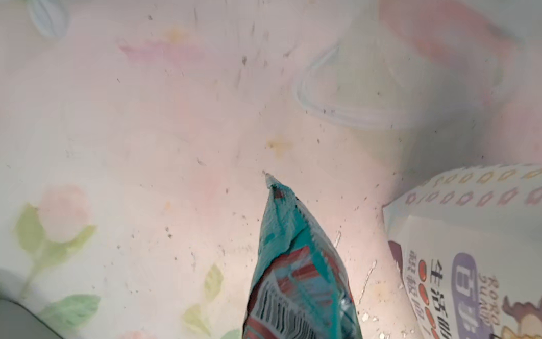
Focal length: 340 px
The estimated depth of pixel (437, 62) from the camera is thirty-five centimetres.
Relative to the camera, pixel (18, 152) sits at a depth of thirty-five centimetres.
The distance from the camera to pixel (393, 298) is thirty-four centimetres.
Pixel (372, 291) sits thirty-four centimetres from the camera.
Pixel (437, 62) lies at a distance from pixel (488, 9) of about nine centimetres.
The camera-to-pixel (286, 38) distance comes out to thirty-five centimetres.
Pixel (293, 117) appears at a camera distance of thirty-five centimetres.
